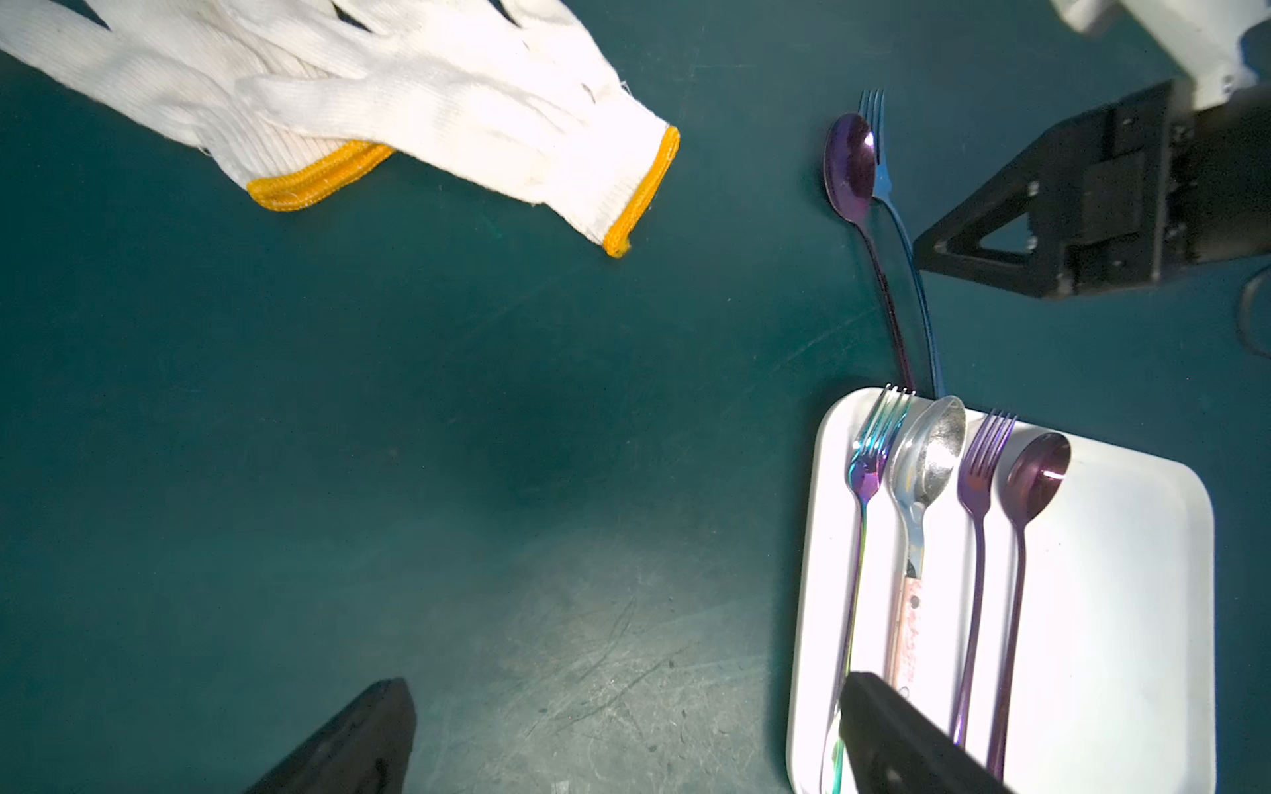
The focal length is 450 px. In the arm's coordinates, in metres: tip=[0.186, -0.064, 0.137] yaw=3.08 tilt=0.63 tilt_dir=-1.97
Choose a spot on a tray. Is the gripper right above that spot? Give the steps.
Tray: pixel (1128, 617)
Spot straight below the gripper: (568, 556)
Error right in the image ≈ 0.364 m
Error up in the image ≈ -0.050 m
Image right, in the arm's axes = (cos(yaw), sin(yaw)) = (cos(3.08), sin(3.08)) = (-0.998, 0.062)
Image up, in the arm's axes = (-sin(yaw), cos(yaw)) = (-0.062, -0.998)
Move = error right × image right + error up × image up = 0.364 × (-0.998, 0.062) + (-0.050) × (-0.062, -0.998) = (-0.360, 0.072) m
Goal = tip + move = (0.186, -0.064) + (-0.360, 0.072) = (-0.174, 0.008) m
Length of the move = √((-0.360)² + 0.072²) = 0.367 m
Lined up (within 0.02 m)? 0.367 ≥ 0.02, so no
